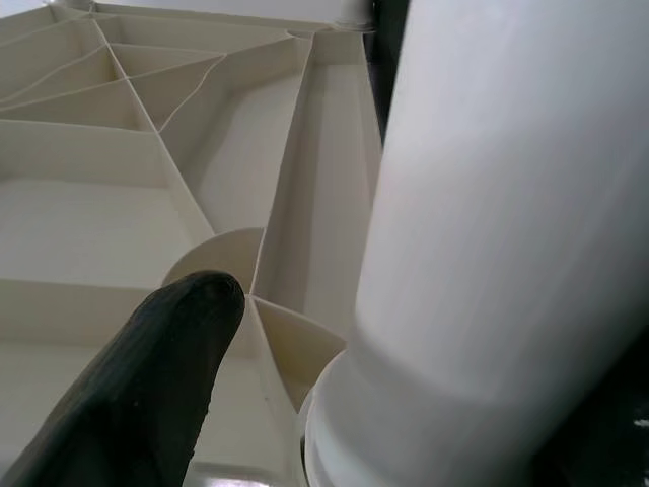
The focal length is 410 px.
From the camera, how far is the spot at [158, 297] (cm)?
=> 8.0 cm
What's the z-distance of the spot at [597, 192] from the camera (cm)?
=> 6.3 cm
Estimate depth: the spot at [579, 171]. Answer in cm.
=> 6.3 cm
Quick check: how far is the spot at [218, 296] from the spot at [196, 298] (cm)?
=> 0.7 cm
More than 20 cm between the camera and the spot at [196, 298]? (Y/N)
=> N
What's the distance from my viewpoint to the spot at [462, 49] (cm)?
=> 6.1 cm
